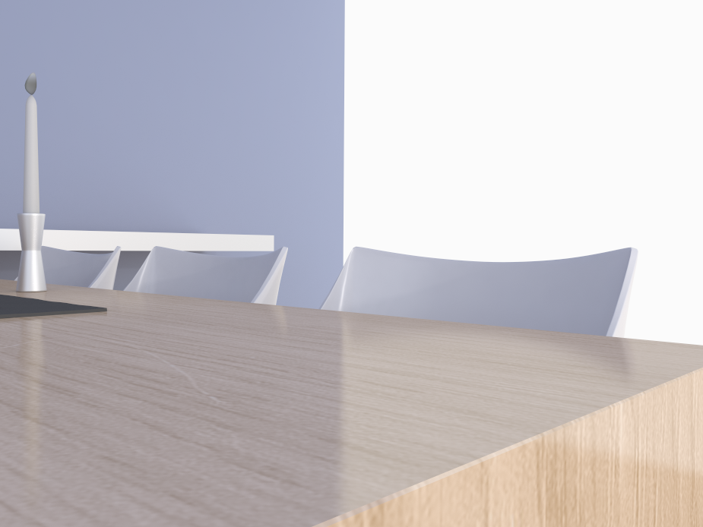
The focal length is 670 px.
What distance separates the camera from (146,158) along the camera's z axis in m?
2.72

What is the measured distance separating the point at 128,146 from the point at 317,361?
2.46 meters

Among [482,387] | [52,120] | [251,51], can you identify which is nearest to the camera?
[482,387]

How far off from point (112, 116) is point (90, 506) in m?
2.65

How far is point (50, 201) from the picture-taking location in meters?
2.43

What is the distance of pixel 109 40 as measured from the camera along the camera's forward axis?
2.59 metres

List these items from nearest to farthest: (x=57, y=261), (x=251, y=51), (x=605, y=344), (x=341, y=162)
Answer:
(x=605, y=344), (x=57, y=261), (x=251, y=51), (x=341, y=162)

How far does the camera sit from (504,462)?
0.24 m

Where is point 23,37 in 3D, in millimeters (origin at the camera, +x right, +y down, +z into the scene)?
(-1157, -799, 2354)

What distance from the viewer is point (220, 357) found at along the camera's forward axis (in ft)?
1.42

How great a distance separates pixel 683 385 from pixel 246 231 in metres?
2.81

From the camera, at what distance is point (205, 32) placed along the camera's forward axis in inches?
115

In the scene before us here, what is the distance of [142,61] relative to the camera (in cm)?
270

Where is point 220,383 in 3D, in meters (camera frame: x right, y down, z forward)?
(-0.07, 0.06, 0.35)

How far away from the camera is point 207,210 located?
2.94m

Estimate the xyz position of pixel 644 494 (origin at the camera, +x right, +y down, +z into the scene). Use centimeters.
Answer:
(15, 12, 34)

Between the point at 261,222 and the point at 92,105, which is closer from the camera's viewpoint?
the point at 92,105

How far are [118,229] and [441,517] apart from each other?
103 inches

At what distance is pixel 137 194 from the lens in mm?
2690

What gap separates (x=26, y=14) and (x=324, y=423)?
256 cm

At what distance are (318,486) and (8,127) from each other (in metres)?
2.49

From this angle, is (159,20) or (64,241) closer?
(64,241)

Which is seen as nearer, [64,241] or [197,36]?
[64,241]
